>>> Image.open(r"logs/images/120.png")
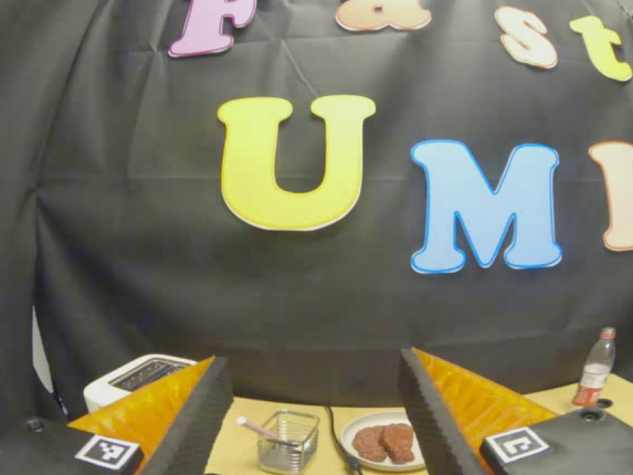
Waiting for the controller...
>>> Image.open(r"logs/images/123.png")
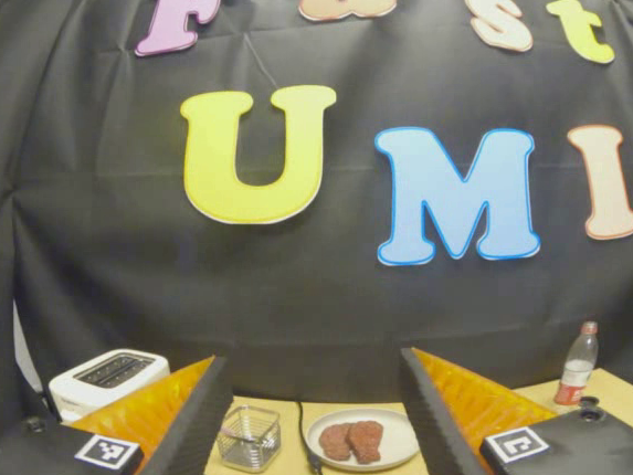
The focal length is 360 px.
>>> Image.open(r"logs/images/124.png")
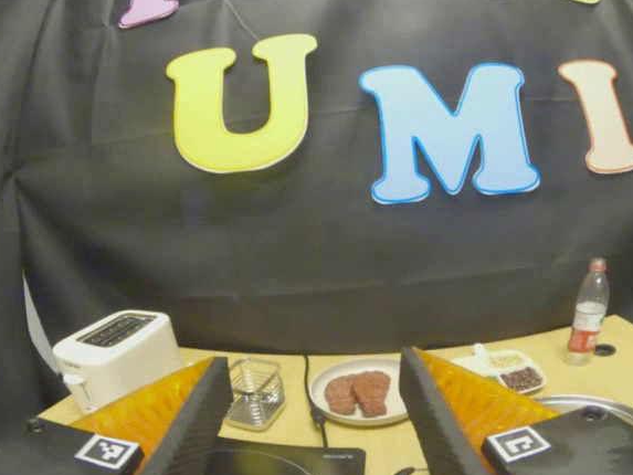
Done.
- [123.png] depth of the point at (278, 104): 744 mm
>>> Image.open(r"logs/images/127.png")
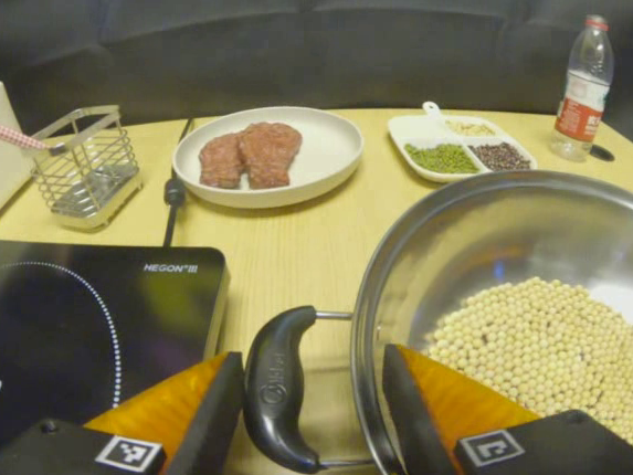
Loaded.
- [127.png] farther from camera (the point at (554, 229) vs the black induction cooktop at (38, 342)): the point at (554, 229)
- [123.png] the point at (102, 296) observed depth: 743 mm
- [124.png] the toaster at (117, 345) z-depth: 471 mm
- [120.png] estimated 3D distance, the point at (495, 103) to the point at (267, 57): 597 mm
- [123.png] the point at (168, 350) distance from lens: 745 mm
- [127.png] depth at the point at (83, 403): 128 mm
